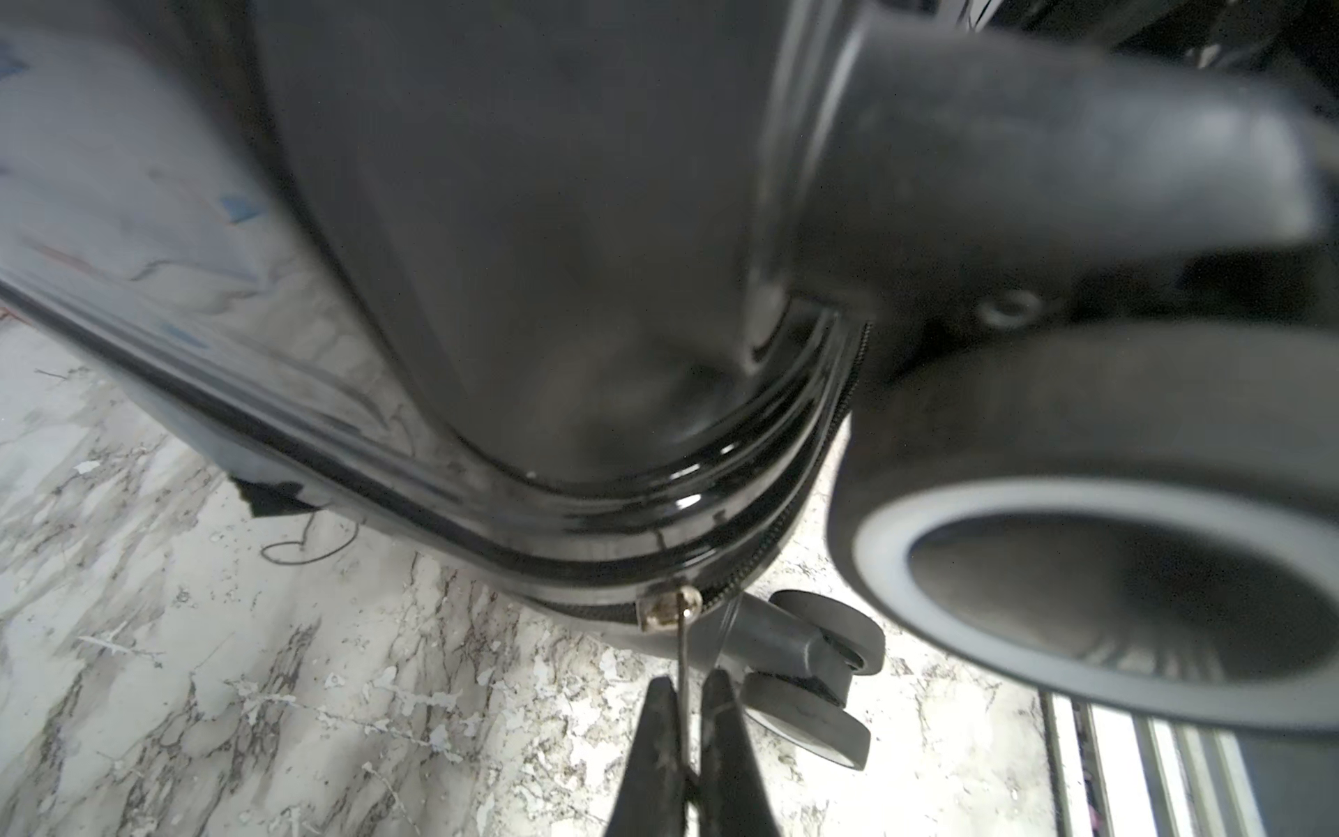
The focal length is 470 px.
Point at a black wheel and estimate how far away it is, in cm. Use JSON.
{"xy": [783, 707], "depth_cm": 17.2}
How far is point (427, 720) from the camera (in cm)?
22.5
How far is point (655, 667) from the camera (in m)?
0.242
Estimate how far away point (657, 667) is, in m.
0.241
